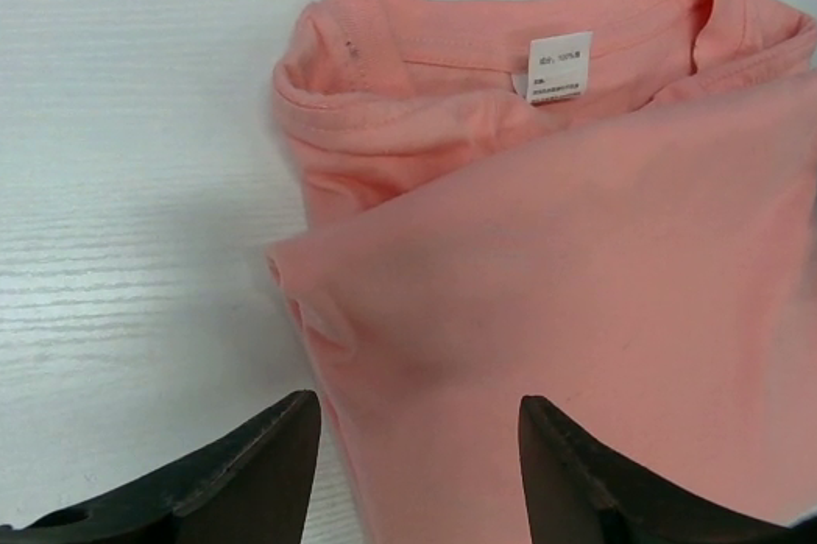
(1) Align with the white label @ column 560, row 60: left or right? Use a full sentence.
Solution: Aligning the TCP with the white label @ column 560, row 60 requires a shift to the right.
(2) Align with the salmon-orange t-shirt @ column 608, row 251: left or right? Use a full sentence.
Solution: Aligning the TCP with the salmon-orange t-shirt @ column 608, row 251 requires a shift to the right.
